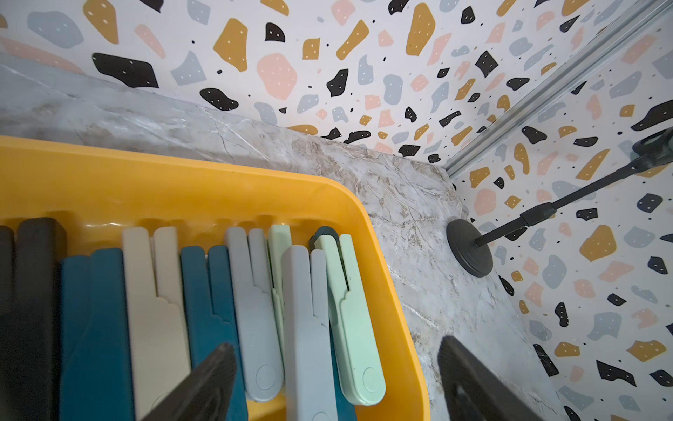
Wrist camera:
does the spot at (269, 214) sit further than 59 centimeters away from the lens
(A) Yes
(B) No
B
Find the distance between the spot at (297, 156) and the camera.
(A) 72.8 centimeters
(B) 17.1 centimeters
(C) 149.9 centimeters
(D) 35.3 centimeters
D
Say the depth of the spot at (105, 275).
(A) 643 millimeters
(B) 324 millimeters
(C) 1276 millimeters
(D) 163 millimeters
D
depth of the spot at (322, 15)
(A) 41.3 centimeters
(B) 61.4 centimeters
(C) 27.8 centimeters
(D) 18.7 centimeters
C
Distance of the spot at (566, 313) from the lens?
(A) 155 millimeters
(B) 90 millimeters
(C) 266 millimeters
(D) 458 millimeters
D
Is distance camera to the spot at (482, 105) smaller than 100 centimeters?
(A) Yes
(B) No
A
